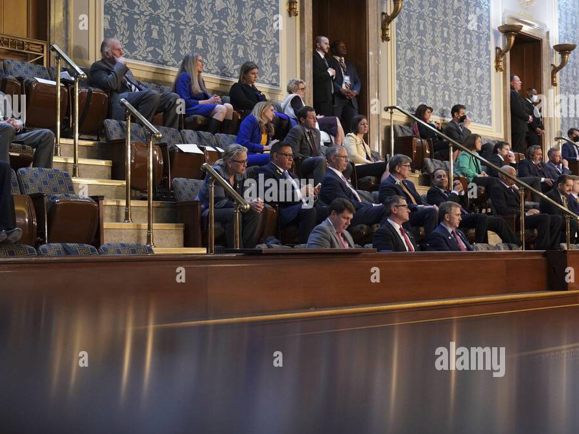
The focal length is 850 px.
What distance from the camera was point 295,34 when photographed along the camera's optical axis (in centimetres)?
688

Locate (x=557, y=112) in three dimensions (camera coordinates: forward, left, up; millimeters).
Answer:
(9757, -3064, 1195)

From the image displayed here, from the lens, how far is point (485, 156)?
7.25 m

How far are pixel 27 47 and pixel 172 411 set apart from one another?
3.84m

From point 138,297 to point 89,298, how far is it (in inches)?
6.3

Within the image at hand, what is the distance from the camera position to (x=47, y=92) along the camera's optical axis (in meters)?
4.46

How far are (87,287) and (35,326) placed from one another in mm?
203

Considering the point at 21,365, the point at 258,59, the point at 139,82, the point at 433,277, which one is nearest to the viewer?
the point at 21,365

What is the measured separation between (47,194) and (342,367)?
5.10ft

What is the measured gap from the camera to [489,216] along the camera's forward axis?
5.62 metres

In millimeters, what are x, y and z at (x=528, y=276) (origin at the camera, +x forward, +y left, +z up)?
(3737, -1045, -260)

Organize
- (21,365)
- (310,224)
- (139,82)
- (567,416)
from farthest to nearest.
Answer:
(139,82) → (310,224) → (567,416) → (21,365)

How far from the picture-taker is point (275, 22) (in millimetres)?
6738

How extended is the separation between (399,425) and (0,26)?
402 centimetres

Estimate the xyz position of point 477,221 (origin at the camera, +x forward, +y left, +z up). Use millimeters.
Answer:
(5520, -1216, -27)

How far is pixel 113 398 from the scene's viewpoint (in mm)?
1966

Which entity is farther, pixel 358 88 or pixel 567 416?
pixel 358 88

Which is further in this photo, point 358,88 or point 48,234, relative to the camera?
point 358,88

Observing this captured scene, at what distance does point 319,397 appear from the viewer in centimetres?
240

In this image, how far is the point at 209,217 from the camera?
12.4 feet

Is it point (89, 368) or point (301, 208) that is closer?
point (89, 368)

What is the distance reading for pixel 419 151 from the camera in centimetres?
701

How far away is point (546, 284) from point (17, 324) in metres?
2.65
